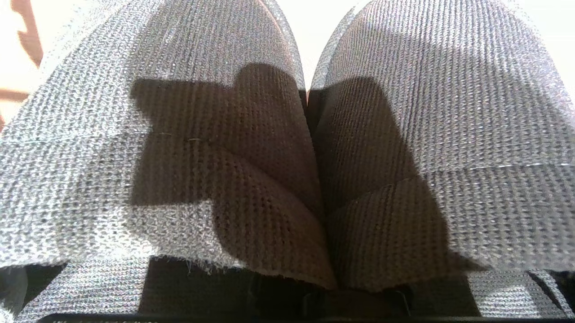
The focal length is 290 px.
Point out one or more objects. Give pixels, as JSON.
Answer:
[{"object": "slippers", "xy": [315, 188]}]

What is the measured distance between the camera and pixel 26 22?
1.226 ft

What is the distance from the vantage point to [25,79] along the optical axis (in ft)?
1.322

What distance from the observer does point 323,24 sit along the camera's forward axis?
36.5 cm

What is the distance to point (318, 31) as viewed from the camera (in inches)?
14.47

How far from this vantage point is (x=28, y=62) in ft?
1.293

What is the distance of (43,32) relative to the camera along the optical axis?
379mm

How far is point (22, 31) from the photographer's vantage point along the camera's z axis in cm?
37.8
